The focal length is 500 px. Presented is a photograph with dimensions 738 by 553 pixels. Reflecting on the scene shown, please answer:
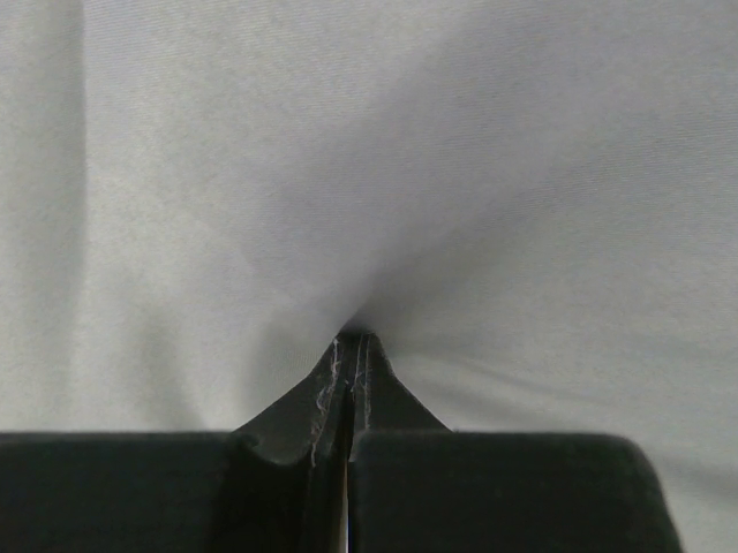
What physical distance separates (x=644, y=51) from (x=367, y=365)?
9.4cm

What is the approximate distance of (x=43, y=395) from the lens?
17.4 centimetres

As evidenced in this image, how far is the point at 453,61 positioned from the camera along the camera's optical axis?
11.6 centimetres

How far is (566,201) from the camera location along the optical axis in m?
0.128

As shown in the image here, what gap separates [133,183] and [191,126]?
0.092 feet

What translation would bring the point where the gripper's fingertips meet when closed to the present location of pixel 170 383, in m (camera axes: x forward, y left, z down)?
(0.016, 0.062, 0.015)

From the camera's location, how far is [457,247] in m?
0.138

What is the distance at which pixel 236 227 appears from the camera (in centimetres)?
14.1

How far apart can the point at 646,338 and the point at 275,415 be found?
106 mm

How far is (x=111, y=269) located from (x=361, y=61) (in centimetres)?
10.1

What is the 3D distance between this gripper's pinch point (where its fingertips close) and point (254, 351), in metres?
0.034

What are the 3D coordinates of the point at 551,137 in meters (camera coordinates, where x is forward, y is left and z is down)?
(0.122, -0.045, -0.034)

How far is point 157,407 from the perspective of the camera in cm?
17.0

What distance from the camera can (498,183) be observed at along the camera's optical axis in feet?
0.422

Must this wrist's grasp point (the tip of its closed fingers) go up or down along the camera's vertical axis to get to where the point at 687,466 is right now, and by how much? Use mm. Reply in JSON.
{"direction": "down", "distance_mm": 39}

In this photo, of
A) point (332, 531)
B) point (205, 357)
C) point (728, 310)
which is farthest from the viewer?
point (205, 357)

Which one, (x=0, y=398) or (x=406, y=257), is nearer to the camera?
(x=406, y=257)

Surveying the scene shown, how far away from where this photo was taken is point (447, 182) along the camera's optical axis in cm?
13.0

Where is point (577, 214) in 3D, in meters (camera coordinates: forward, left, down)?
(0.129, -0.054, -0.016)

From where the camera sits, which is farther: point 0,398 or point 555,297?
point 0,398

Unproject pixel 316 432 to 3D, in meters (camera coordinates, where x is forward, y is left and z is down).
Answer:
(0.077, 0.008, 0.024)

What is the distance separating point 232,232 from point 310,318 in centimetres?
3.5

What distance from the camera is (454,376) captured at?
15.9 cm

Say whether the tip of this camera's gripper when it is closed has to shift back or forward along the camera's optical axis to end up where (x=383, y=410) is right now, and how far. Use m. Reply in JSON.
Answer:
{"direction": "back", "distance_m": 0.062}

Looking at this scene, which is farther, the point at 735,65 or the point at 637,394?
the point at 637,394

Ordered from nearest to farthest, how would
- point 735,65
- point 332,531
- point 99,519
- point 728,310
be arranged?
point 99,519
point 332,531
point 735,65
point 728,310

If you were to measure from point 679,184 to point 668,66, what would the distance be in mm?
28
